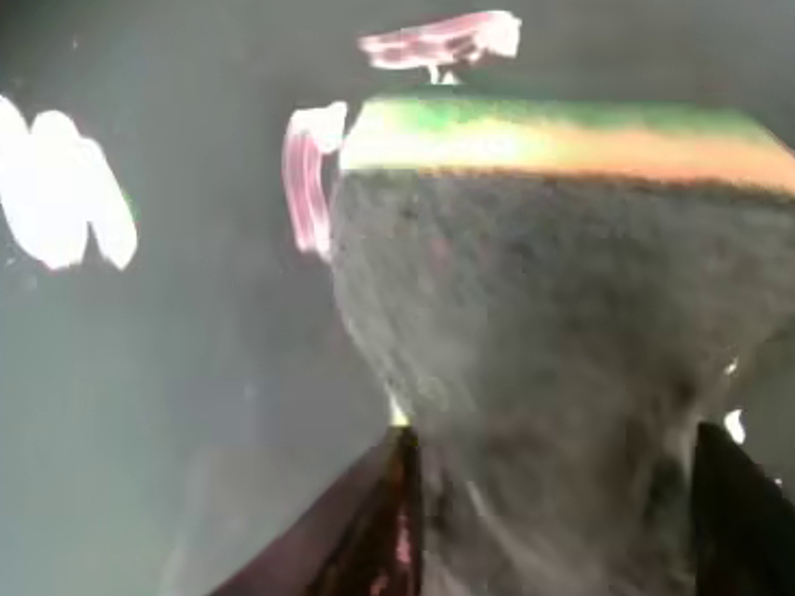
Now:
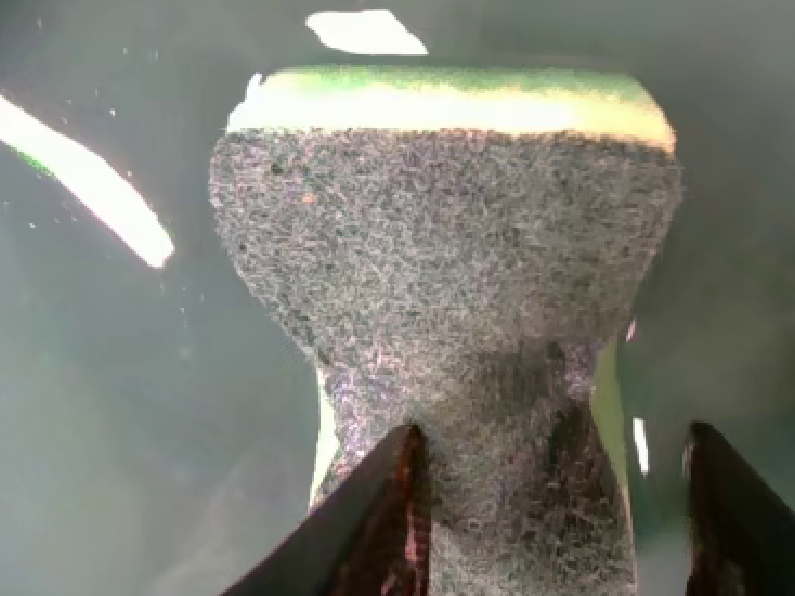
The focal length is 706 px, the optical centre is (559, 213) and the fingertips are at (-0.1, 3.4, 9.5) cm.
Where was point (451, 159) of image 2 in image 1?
[601, 209]
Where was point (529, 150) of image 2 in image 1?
[680, 201]
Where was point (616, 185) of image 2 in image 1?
[770, 240]
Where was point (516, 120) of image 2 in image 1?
[654, 165]
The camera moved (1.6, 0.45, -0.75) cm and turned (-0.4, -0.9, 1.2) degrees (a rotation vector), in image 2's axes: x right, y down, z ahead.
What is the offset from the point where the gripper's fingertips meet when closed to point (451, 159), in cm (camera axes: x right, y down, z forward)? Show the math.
Same point in image 1: (601, 209)
Lens distortion: small
Corrected for the turn = (601, 209) rotated by (0.4, 0.9, -1.2) degrees = (612, 203)
Shift in x = 612 − 451 = 161 px
Pixels from centre = 612 − 559 = 53 px
Depth = (focal length × move right − pixels from centre × move ahead) ÷ shift = (706 × 1.6 − 53 × (-0.75)) ÷ 161 = (1129.6 − (-39.75)) ÷ 161 = 1169.35 ÷ 161 = 7.3 cm
Right of the camera = (x − centre x) × depth ÷ focal length = (451 − 559) × 7.3 ÷ 706 = -1.1 cm
Down from the camera = (y − centre y) × depth ÷ focal length = (159 − 213) × 7.3 ÷ 706 = -0.6 cm
Offset = (right, down, depth) − fingertips = (-1.1, -0.6, 7.3) − (-0.1, 3.4, 9.5) = (-1.0, -4.0, -2.2) cm
Would closing now pinch that exact spot? no
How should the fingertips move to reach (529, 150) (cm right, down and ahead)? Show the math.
Same point in image 1: (680, 201)
Lens distortion: small
Corrected for the turn = (680, 201) rotated by (0.4, 0.9, -1.2) degrees = (691, 193)
Shift in x = 691 − 529 = 162 px
Pixels from centre = 691 − 559 = 132 px
Depth = (focal length × move right − pixels from centre × move ahead) ÷ shift = (706 × 1.6 − 132 × (-0.75)) ÷ 162 = (1129.6 − (-99)) ÷ 162 = 1228.6 ÷ 162 = 7.6 cm
Right of the camera = (x − centre x) × depth ÷ focal length = (529 − 559) × 7.6 ÷ 706 = -0.3 cm
Down from the camera = (y − centre y) × depth ÷ focal length = (150 − 213) × 7.6 ÷ 706 = -0.7 cm
Offset = (right, down, depth) − fingertips = (-0.3, -0.7, 7.6) − (-0.1, 3.4, 9.5) = (-0.2, -4.1, -1.9) cm
Would closing now pinch that exact spot? no
